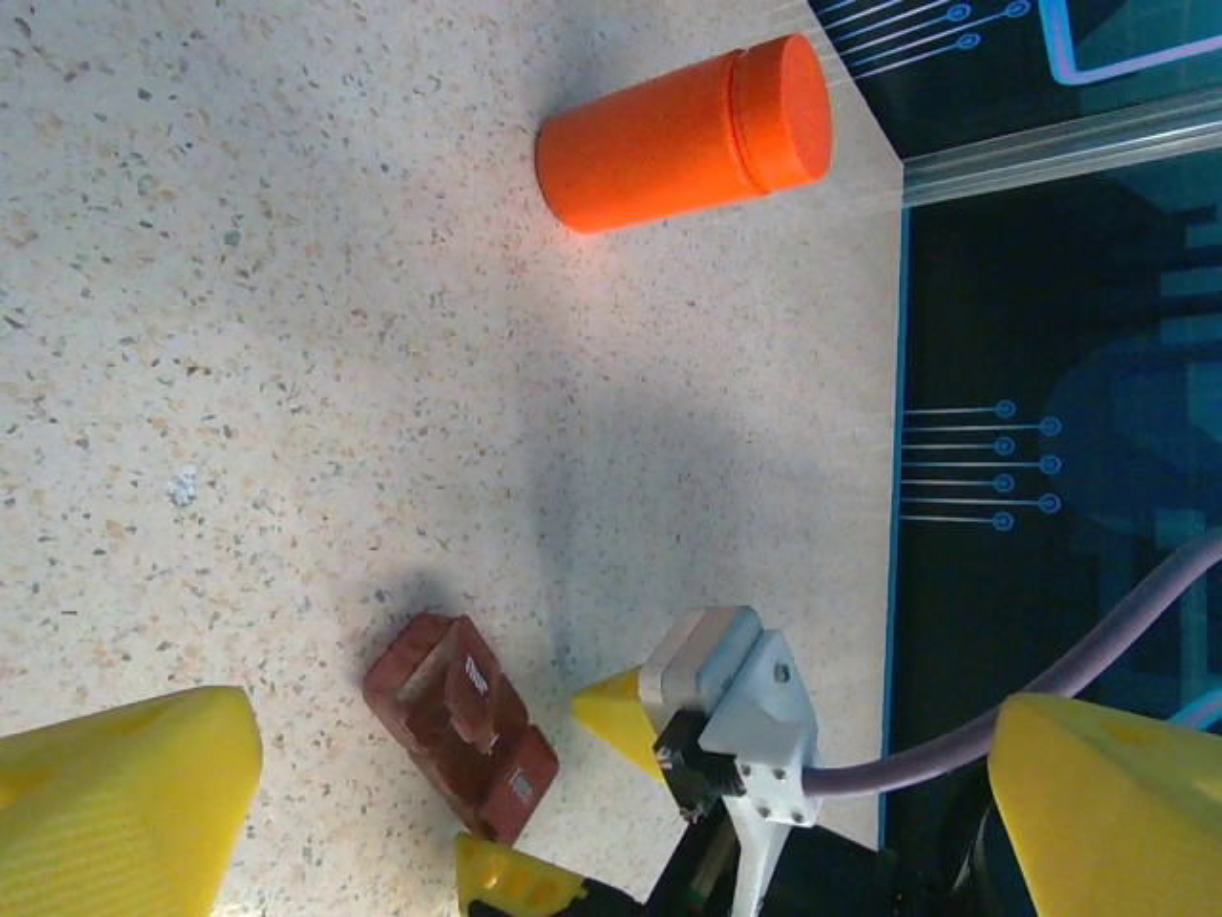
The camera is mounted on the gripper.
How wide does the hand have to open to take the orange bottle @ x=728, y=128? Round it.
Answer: The orange bottle @ x=728, y=128 is approximately 0.05 meters in width.
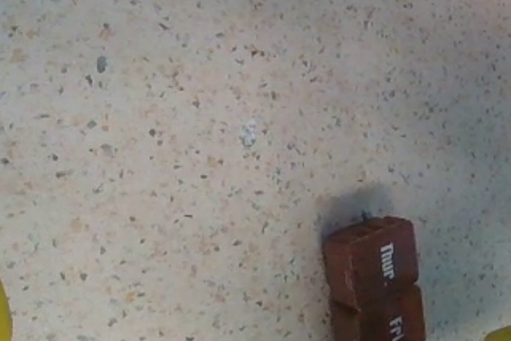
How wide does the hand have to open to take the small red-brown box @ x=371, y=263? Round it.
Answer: The small red-brown box @ x=371, y=263 is approximately 0.04 meters in width.
